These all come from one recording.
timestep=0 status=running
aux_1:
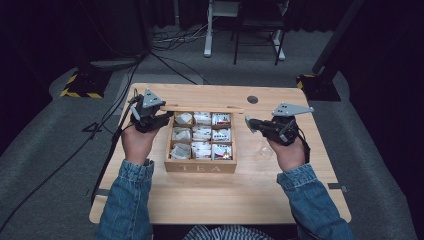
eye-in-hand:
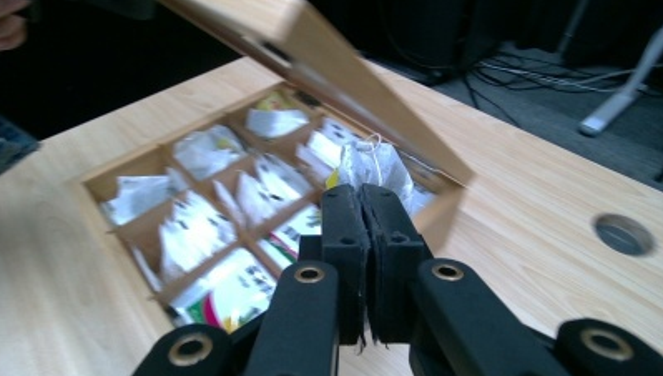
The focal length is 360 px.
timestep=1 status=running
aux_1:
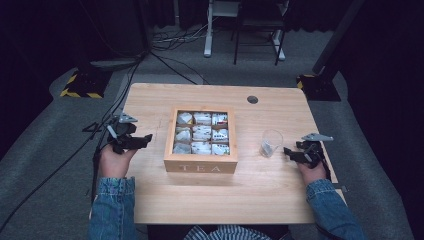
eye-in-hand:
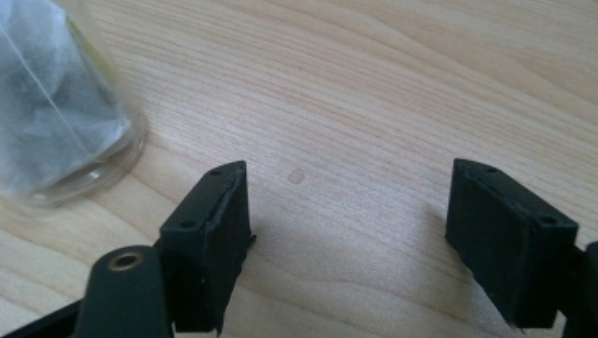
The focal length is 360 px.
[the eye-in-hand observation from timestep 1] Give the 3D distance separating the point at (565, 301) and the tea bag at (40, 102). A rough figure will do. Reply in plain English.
The point at (565, 301) and the tea bag at (40, 102) are 14 centimetres apart.
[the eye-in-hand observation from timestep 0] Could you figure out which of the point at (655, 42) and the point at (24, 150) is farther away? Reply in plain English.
Out of the point at (655, 42) and the point at (24, 150), the one further from the camera is the point at (655, 42).
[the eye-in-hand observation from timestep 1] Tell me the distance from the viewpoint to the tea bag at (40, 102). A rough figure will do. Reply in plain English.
The camera depth at the tea bag at (40, 102) is 11 centimetres.
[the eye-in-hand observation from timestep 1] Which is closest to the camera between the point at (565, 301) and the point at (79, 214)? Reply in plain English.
Between the point at (565, 301) and the point at (79, 214), the one that comes first in depth is the point at (565, 301).
